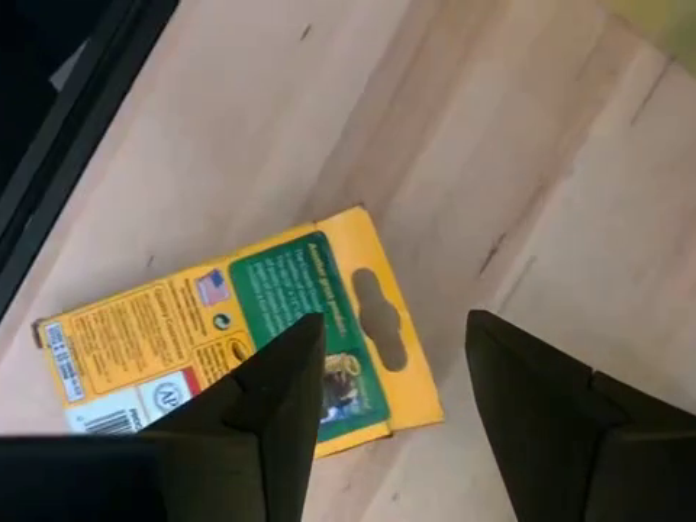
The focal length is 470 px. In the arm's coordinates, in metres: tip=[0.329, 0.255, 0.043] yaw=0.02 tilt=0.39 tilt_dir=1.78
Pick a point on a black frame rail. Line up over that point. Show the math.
Black frame rail: at (31, 189)
Spot straight below the gripper: (408, 326)
Error right in the image ≈ -0.128 m
Error up in the image ≈ 0.044 m
Image right, in the arm's axes = (cos(yaw), sin(yaw)) = (cos(0.02), sin(0.02)) = (1.000, 0.020)
Image up, in the arm's axes = (-sin(yaw), cos(yaw)) = (-0.020, 1.000)
Move = error right * image right + error up * image up = -0.128 * (1.000, 0.020) + 0.044 * (-0.020, 1.000) = (-0.129, 0.041) m
Goal = tip + move = (0.329, 0.255) + (-0.129, 0.041) = (0.200, 0.296) m
Distance to move = sqrt((-0.129)^2 + 0.041^2) = 0.135 m
Lined up to begin with (within 0.02 m)? 0.135 >= 0.02, so no
